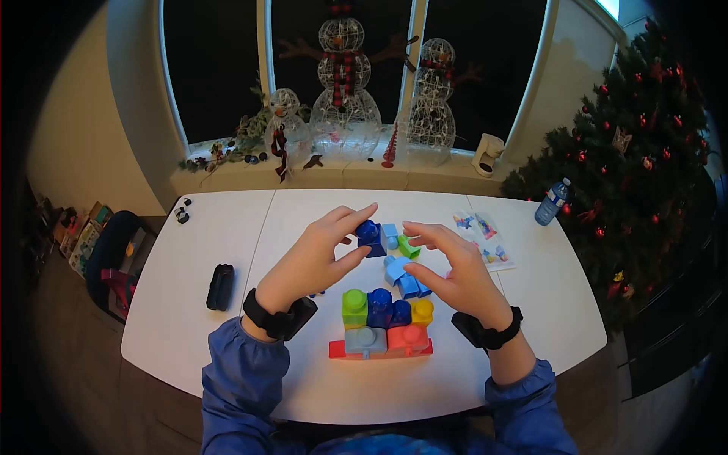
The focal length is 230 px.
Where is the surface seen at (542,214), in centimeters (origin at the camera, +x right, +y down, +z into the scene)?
(56.5, -5.8, 63.7)

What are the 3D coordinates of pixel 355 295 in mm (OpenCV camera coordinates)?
(-23, 75, 268)

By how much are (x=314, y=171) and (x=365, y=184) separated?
31.2 cm

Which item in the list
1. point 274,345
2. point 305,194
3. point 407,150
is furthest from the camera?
point 407,150

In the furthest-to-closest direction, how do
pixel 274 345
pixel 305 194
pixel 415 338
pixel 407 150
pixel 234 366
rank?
pixel 407 150 → pixel 305 194 → pixel 415 338 → pixel 274 345 → pixel 234 366

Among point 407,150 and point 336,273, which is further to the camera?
point 407,150

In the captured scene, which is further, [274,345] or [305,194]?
[305,194]

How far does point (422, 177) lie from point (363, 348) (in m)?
1.21

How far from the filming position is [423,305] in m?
0.30

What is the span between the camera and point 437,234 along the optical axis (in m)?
0.26

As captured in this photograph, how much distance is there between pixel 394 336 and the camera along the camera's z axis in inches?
12.44

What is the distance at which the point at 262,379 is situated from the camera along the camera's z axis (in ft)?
0.70

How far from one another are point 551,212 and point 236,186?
149.9 cm

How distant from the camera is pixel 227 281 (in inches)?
17.20

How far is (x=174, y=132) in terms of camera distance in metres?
1.01

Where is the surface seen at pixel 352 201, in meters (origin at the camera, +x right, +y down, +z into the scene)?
(-0.063, -0.085, 0.646)

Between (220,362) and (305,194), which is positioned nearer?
(220,362)

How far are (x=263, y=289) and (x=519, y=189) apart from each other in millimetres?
1228

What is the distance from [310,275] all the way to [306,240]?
0.04 m

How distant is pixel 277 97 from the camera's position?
966 mm

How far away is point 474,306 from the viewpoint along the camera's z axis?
0.24 metres

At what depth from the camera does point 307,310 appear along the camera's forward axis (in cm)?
29.5

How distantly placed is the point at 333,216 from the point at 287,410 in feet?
1.24
